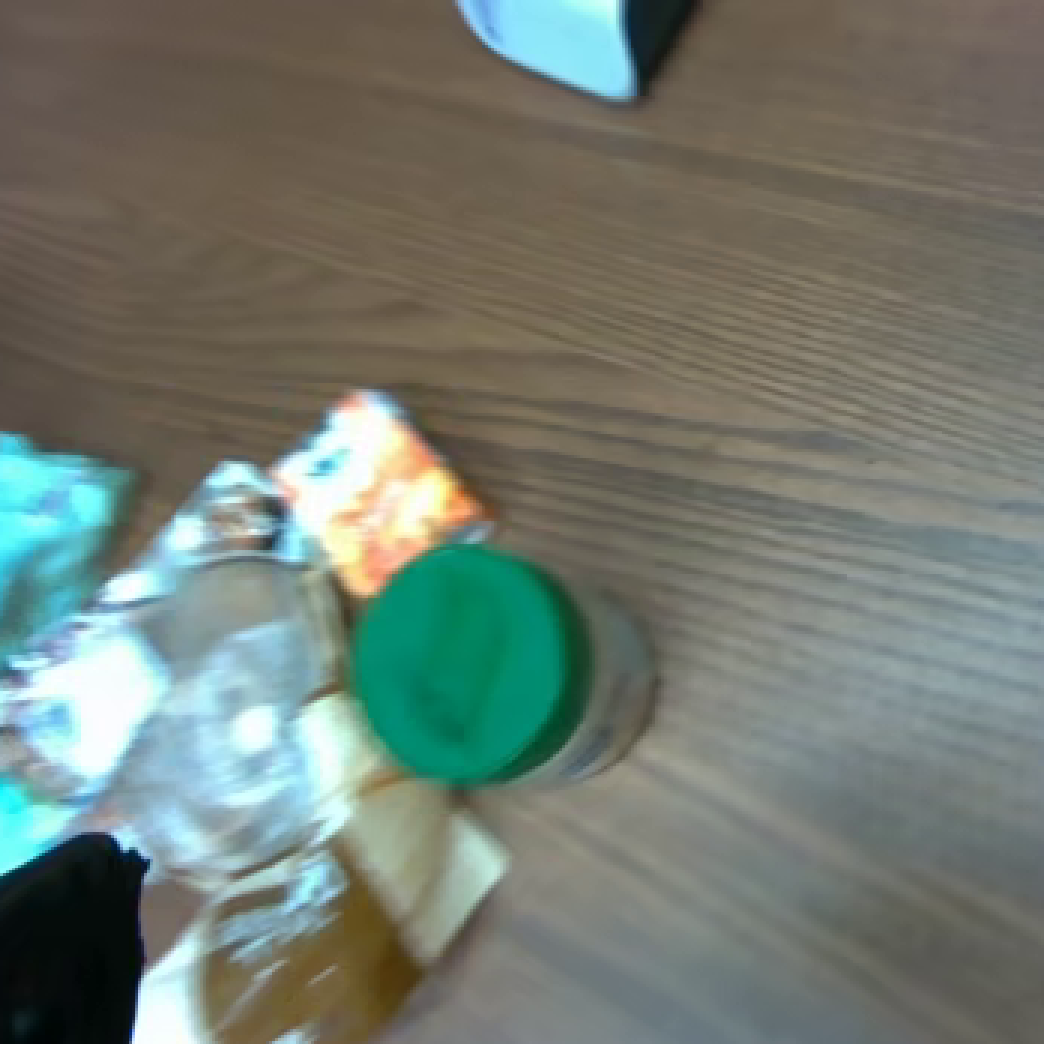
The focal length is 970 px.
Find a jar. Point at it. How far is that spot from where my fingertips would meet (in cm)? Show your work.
Where the fingertips would meet: pixel (644, 890), depth: about 9.5 cm
Jar: pixel (507, 668), depth: about 26.0 cm
Forward = object depth - fingertip depth = 26.0 - 9.5 = 16.5 cm
Right of the fingertips: about -3.7 cm
Down from the fingertips: about 0.1 cm
Distance = sqrt(forward^2 + right^2 + down^2) = sqrt(16.5^2 + (-3.7)^2 + 0.1^2) = 16.9 cm
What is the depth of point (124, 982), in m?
0.093
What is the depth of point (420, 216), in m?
0.411
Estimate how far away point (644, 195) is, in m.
0.380
